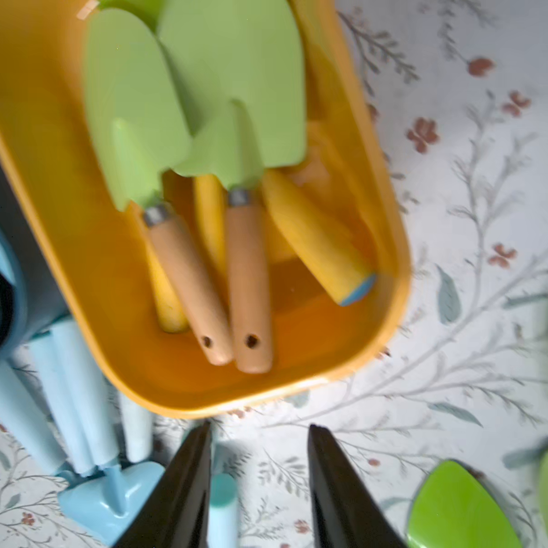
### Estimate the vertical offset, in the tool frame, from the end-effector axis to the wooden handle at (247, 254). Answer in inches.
Up 1.0 inches.

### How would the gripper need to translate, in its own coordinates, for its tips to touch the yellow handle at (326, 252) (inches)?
Right 1.2 inches / up 1.0 inches / forward 3.2 inches.

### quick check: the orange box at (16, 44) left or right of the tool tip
Left.

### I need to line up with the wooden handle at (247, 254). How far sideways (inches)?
Left 0.4 inches.

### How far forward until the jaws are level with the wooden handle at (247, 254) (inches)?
3.2 inches.

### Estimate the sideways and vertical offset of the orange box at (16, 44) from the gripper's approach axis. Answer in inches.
Left 5.3 inches / up 4.5 inches.

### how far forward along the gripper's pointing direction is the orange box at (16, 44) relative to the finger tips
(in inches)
5.3 inches.

